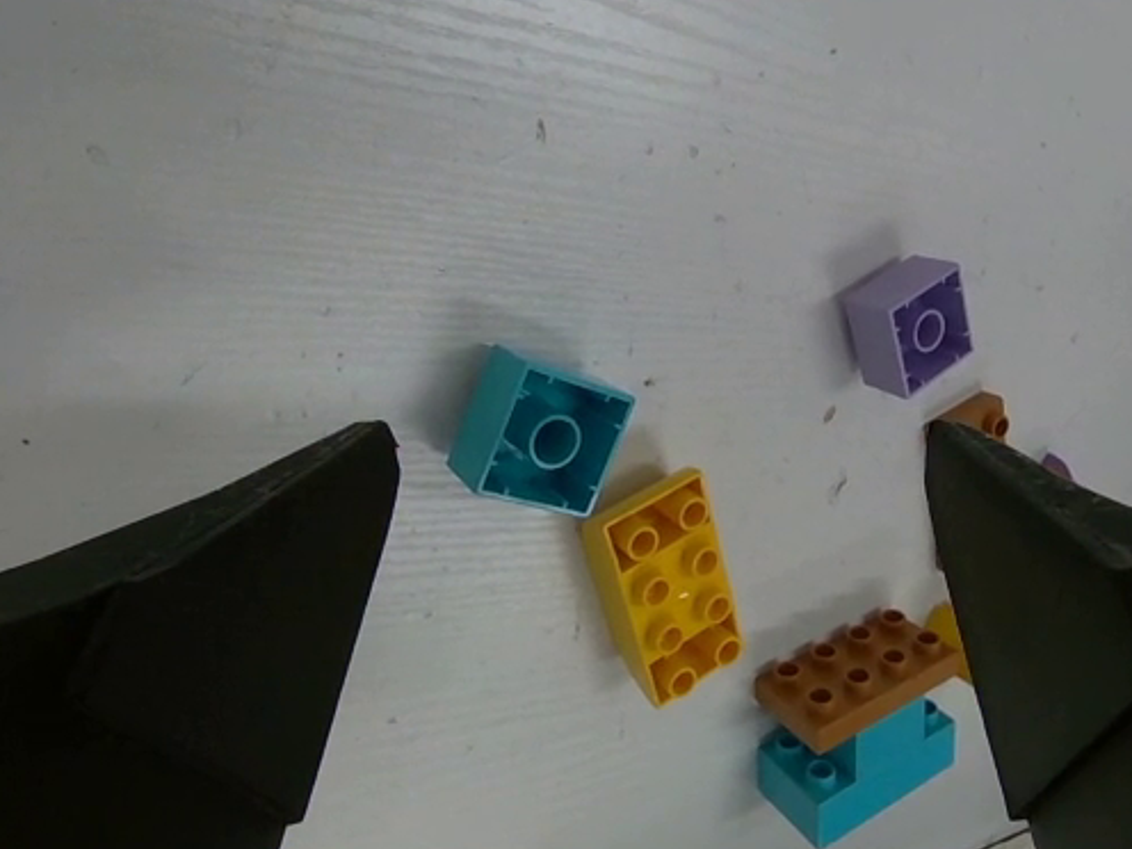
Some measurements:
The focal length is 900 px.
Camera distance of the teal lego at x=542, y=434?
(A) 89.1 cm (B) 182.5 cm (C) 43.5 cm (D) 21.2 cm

D

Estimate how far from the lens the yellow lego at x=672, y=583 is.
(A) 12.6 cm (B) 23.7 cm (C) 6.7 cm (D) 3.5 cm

B

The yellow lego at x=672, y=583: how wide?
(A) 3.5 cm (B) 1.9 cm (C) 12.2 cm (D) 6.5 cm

A

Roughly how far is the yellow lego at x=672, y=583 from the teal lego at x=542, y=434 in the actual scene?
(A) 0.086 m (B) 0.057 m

B

